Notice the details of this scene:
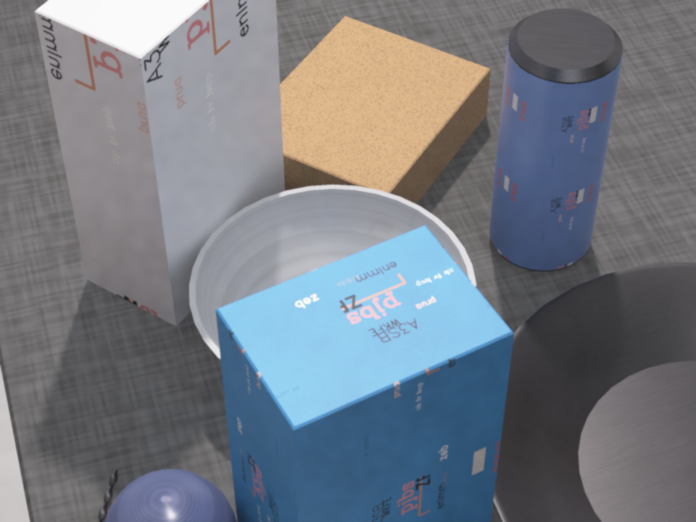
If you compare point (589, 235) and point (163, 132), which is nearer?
point (163, 132)

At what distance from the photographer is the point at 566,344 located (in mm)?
712

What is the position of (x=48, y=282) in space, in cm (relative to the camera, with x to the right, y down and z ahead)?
(-15.4, 1.1, 76.1)

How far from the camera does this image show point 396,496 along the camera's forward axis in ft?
1.858

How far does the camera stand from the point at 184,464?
0.684 m

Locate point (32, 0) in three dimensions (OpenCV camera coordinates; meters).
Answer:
(-0.196, -0.162, 0.922)

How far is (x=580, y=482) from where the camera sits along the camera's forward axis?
0.671 metres

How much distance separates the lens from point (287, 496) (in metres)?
0.543

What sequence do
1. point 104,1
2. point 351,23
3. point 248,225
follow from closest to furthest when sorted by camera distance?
point 104,1, point 248,225, point 351,23

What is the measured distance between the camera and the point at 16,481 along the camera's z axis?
5.656ft

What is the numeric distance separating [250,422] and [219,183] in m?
0.192

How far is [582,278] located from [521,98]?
0.120 meters

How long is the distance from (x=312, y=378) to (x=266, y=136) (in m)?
0.247

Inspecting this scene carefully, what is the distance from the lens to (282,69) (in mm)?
876

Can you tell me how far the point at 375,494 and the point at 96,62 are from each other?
0.222 meters

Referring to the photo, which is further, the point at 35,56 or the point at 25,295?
the point at 35,56

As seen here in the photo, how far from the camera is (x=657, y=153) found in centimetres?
82.6
